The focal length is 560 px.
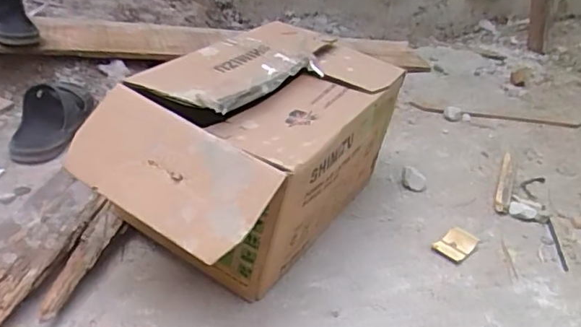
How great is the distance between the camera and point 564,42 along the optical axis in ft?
6.387

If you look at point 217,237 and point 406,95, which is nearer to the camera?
point 217,237

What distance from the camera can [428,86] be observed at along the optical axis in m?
1.520

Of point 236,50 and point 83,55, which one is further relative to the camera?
point 83,55

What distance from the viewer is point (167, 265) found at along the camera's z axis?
0.824 metres

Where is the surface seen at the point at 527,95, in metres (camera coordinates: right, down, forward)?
(0.667, -0.191, 1.552)

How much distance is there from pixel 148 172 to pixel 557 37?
69.77 inches

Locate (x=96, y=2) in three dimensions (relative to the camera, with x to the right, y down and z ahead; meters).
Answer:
(-0.519, -0.431, 1.508)

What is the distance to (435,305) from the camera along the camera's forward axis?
2.700ft

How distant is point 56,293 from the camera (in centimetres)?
72.5

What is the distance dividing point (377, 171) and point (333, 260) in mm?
287

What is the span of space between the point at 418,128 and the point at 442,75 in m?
0.374

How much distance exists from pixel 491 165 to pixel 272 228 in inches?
25.72

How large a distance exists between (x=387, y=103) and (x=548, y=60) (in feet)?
3.718

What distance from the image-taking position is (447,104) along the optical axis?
1433mm

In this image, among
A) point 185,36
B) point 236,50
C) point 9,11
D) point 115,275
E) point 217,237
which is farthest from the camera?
point 185,36

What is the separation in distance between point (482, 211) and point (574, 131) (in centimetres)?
53.3

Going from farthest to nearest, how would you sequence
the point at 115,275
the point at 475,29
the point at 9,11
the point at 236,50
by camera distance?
the point at 475,29
the point at 9,11
the point at 236,50
the point at 115,275

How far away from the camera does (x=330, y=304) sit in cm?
80.0

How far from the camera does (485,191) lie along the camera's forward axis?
1.094m

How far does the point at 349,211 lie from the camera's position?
1.007m

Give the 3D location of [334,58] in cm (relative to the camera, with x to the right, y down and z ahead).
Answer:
(7.6, -18.1, 96.4)

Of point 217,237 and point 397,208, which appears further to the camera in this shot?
point 397,208
